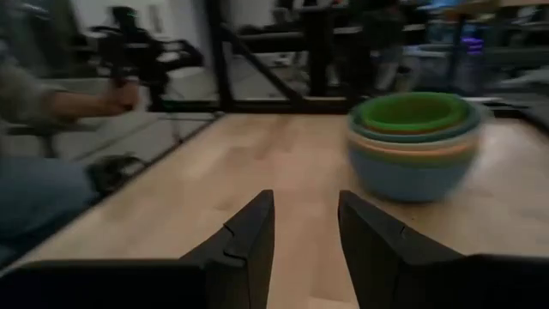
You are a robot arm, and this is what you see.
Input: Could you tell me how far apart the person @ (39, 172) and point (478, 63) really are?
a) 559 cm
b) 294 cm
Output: b)
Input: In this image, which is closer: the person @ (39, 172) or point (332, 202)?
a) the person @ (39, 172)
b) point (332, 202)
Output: b)
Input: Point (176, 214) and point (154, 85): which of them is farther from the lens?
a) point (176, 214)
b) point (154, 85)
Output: b)
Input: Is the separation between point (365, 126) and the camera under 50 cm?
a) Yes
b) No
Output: a)
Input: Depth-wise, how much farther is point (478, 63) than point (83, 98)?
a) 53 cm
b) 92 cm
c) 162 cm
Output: c)
